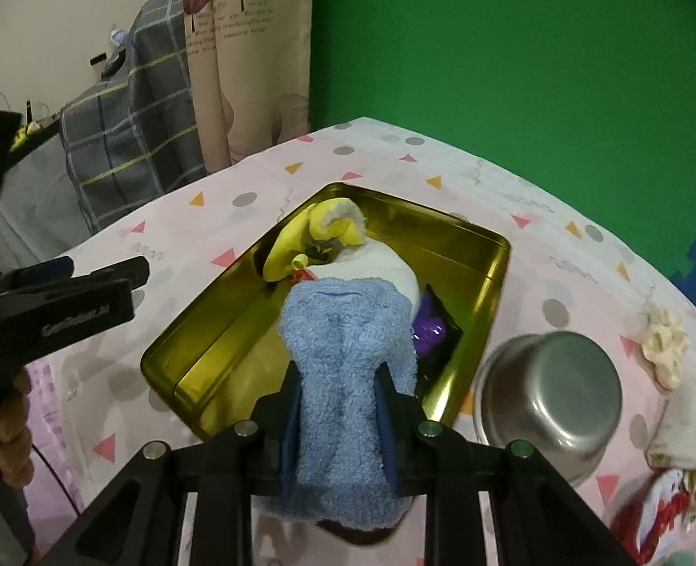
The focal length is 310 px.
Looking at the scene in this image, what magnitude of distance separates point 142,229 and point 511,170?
52.2cm

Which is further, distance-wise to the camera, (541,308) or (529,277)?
(529,277)

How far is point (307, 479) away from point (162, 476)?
53 millimetres

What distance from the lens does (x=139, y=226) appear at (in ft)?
1.074

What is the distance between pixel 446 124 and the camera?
1.438 feet

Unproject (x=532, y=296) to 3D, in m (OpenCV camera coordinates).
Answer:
(0.168, 0.012, 0.243)

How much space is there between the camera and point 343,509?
0.281ft

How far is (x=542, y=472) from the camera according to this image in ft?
0.178

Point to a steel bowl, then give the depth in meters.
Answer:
[548,392], 0.145 meters

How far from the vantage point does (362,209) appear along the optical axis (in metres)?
0.284

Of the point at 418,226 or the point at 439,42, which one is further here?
the point at 439,42

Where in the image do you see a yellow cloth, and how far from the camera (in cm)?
(291, 242), 22.7 cm

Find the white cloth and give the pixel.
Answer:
(392, 272)

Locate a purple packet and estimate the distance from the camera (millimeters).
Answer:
(429, 329), 187 millimeters

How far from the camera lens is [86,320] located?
94 mm

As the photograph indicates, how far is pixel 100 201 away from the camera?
0.558 m

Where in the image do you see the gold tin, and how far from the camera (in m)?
(222,342), 0.218 m

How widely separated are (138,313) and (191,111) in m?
0.636

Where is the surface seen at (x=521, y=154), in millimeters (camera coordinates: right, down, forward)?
(253, -188, 368)

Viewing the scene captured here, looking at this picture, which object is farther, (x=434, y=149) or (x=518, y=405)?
(x=434, y=149)

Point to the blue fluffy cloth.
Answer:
(342, 367)

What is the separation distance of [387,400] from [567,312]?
23.3 centimetres

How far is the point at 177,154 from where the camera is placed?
64.7cm
